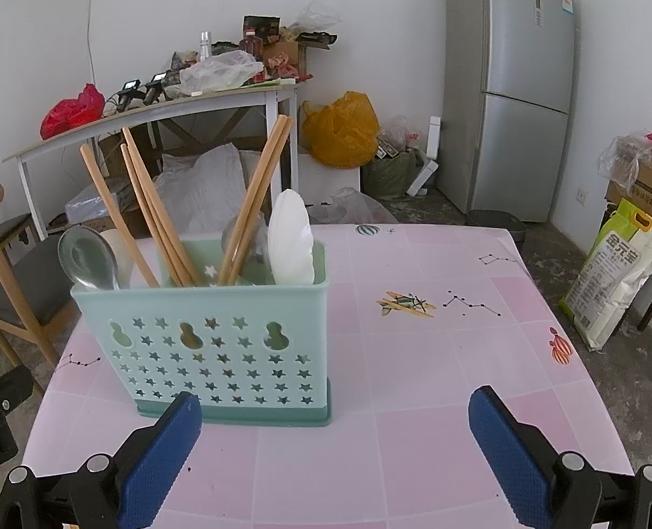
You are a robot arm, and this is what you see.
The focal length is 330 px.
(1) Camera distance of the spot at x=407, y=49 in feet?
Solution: 5.8
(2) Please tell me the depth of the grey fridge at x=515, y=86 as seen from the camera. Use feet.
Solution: 4.4
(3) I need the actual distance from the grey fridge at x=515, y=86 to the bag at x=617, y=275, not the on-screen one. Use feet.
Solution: 3.6
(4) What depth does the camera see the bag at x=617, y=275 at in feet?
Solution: 2.7
